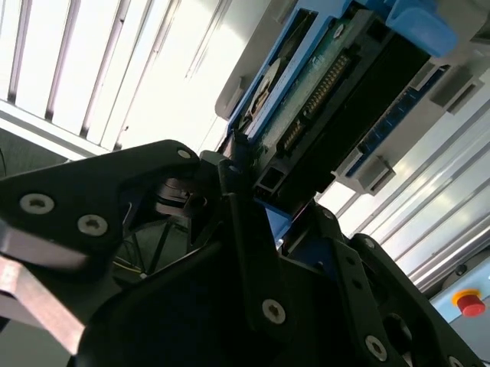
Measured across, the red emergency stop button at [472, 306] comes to 28 mm.
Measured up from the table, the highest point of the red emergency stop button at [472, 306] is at 60 mm.
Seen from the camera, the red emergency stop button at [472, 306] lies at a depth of 391 mm.
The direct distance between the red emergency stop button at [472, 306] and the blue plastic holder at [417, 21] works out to 449 mm.
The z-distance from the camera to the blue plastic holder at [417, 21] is 81 mm.
